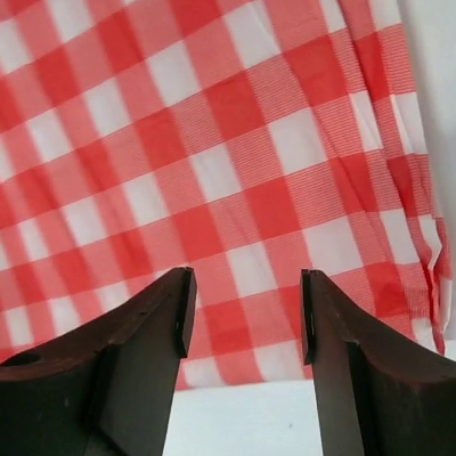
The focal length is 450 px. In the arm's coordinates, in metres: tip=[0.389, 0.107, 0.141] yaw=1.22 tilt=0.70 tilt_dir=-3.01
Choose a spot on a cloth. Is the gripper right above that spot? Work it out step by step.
Cloth: at (114, 117)
Going straight down, the gripper lands at: (329, 206)
Error right in the picture ≈ -0.143 m
Error up in the picture ≈ 0.047 m
Picture right, in the arm's axes = (cos(yaw), sin(yaw)) = (cos(1.22), sin(1.22)) = (0.344, 0.939)
Picture up, in the arm's axes = (-sin(yaw), cos(yaw)) = (-0.939, 0.344)
Move = error right × picture right + error up × picture up = -0.143 × (0.344, 0.939) + 0.047 × (-0.939, 0.344) = (-0.093, -0.118) m
Target = tip + move = (0.389, 0.107) + (-0.093, -0.118) = (0.296, -0.011) m
Distance to move = √((-0.093)² + (-0.118)²) = 0.150 m
Lined up (within 0.02 m)? 0.150 ≥ 0.02, so no
